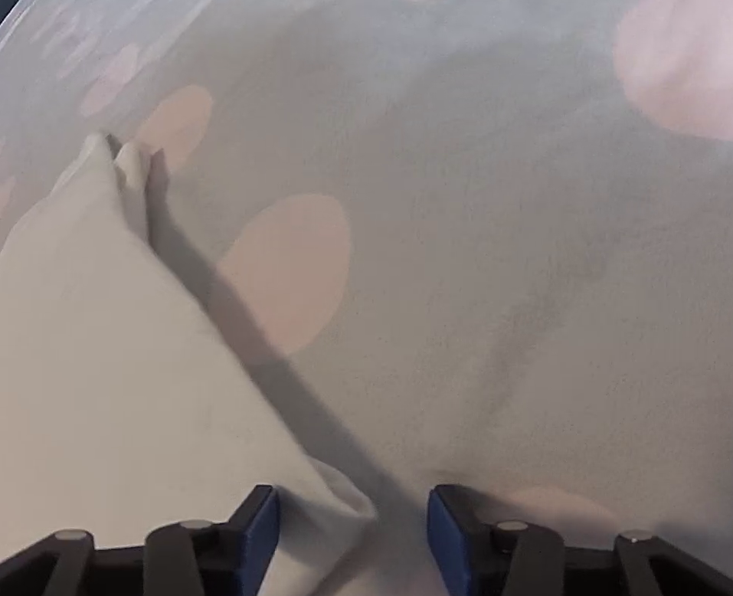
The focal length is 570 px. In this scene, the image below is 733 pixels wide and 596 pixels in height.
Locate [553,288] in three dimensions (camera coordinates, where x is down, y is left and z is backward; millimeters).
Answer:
(-3, -53, -158)

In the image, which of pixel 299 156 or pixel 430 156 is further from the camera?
pixel 299 156

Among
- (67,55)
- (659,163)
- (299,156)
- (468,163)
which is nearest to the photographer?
(659,163)

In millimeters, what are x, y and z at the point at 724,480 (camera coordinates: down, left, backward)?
(42, -88, -115)

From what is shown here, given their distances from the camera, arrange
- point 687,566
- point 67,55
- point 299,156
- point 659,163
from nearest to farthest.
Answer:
1. point 687,566
2. point 659,163
3. point 299,156
4. point 67,55

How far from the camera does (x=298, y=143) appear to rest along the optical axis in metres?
0.241

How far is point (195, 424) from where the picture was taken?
17.2 centimetres

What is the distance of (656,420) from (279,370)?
0.124 m

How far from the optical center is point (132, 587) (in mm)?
82

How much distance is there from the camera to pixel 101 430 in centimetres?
19.6

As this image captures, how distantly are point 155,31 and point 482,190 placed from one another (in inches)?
13.23

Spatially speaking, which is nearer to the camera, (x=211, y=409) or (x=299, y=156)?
(x=211, y=409)

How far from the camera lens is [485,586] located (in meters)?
0.086

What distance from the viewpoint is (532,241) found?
0.167 meters

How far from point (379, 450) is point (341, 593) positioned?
4.4 centimetres

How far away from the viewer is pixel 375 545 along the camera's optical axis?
0.152 meters

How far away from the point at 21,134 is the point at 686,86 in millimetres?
583

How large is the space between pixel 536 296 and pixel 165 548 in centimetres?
12.0

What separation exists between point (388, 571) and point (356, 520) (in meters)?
0.019

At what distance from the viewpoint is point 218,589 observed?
8.8 centimetres

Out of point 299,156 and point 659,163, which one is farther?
point 299,156

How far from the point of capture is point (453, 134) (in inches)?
7.83

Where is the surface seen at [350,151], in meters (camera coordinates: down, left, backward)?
(-0.058, 0.006, -0.223)
